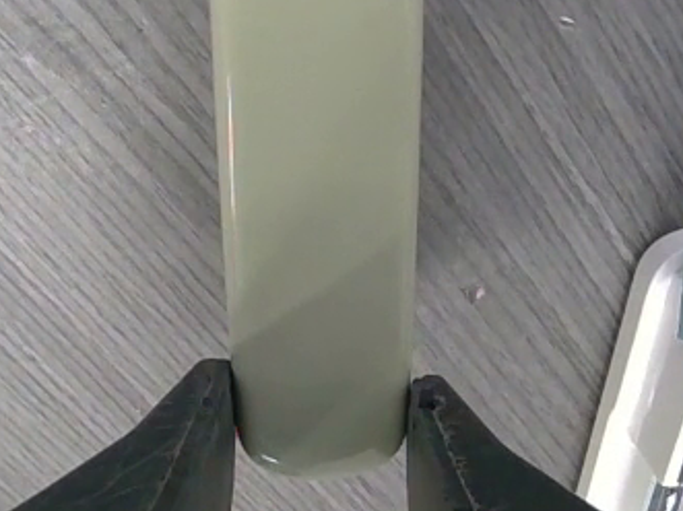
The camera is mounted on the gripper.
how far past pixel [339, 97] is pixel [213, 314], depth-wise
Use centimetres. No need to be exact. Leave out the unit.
6
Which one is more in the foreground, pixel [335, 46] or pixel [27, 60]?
pixel [335, 46]
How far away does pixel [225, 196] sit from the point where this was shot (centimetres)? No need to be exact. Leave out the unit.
13
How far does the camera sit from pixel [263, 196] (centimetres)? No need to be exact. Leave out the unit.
12
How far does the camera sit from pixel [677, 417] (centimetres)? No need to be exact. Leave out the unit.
16
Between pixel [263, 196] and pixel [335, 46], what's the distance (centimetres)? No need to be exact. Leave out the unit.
2
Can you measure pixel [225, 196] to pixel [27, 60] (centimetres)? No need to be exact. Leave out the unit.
5
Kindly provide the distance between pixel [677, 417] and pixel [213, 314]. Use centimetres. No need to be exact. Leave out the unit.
9
